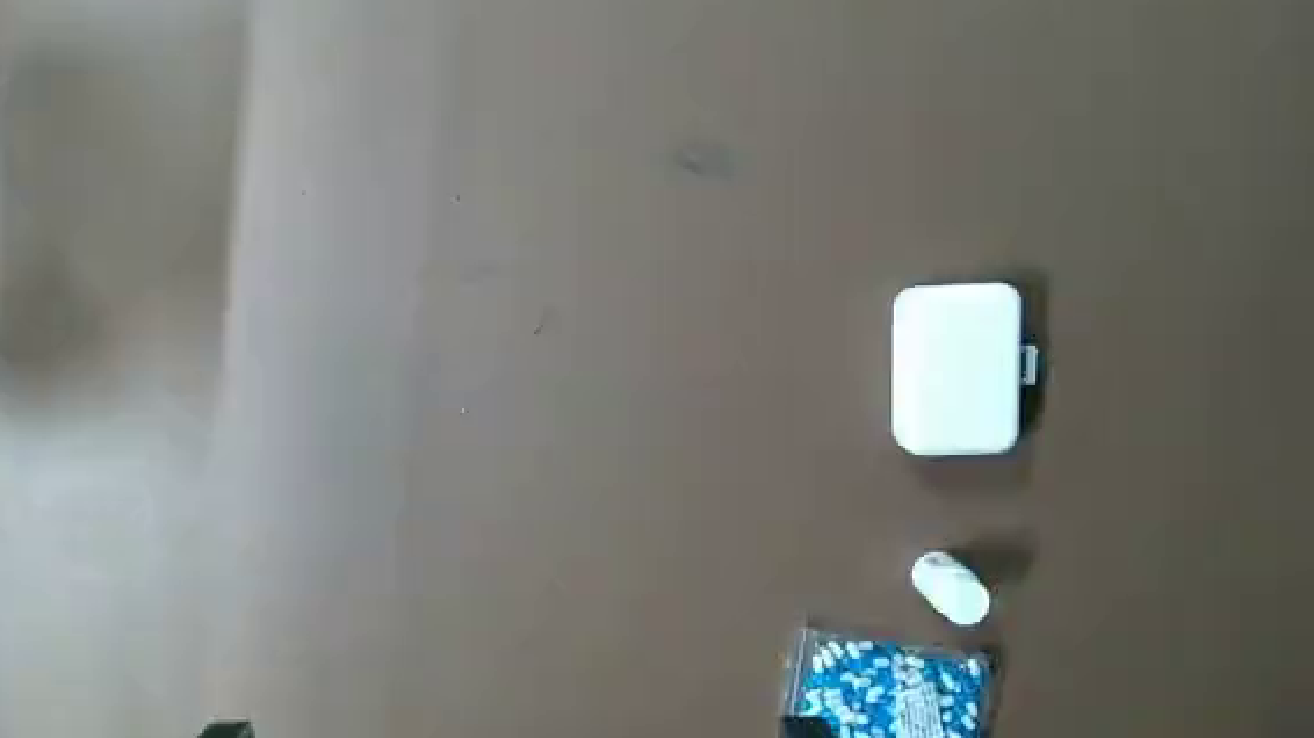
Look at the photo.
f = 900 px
[request] Estimate the distance from the camera to the small white box located at (959,349). In cm, please. Round it.
[reply] 56 centimetres
[request] How far should the jaws open to grab the small white box located at (959,349)? In cm, please. Round it.
[reply] 8 centimetres
